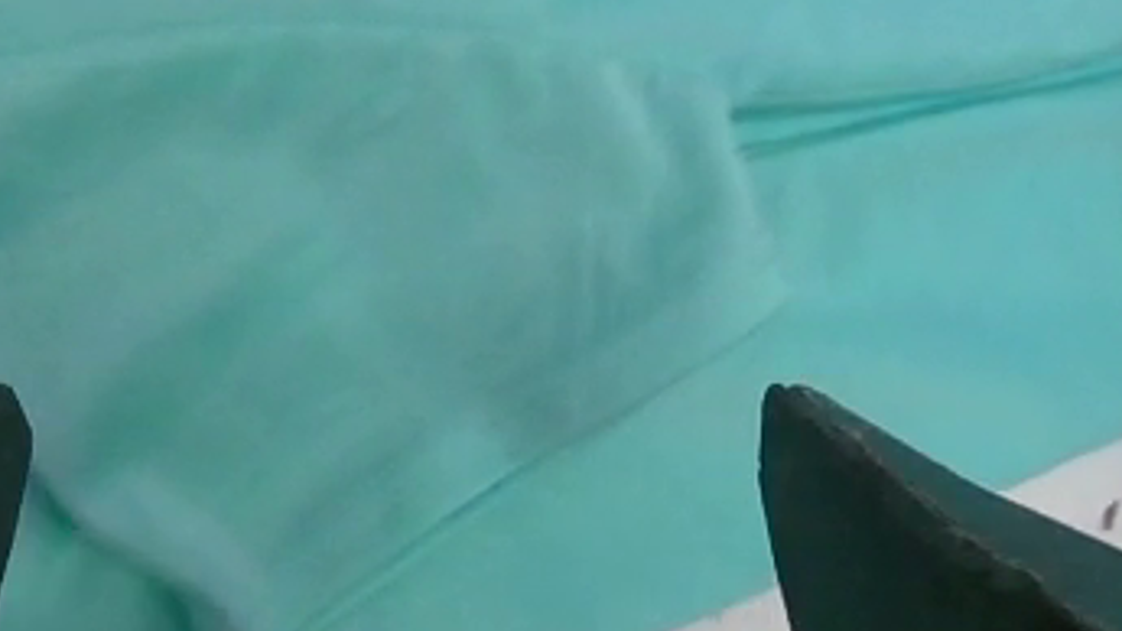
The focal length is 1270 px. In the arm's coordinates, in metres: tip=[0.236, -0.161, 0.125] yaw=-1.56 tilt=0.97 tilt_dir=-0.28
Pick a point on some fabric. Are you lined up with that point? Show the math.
Fabric: at (382, 92)
Spot straight below the gripper: (176, 360)
Gap right in the image ≈ 0.045 m
Gap up in the image ≈ 0.058 m
Image right, in the arm's axes = (cos(yaw), sin(yaw)) = (cos(-1.56), sin(-1.56)) = (0.011, -1.000)
Image up, in the arm's axes = (-sin(yaw), cos(yaw)) = (1.000, 0.011)
Move = gap right × image right + gap up × image up = 0.045 × (0.011, -1.000) + 0.058 × (1.000, 0.011) = (0.058, -0.044) m
Target = tip + move = (0.236, -0.161) + (0.058, -0.044) = (0.294, -0.205) m
Length of the move = √(0.058² + (-0.044)²) = 0.073 m
Lined up (within 0.02 m)? 0.073 ≥ 0.02, so no
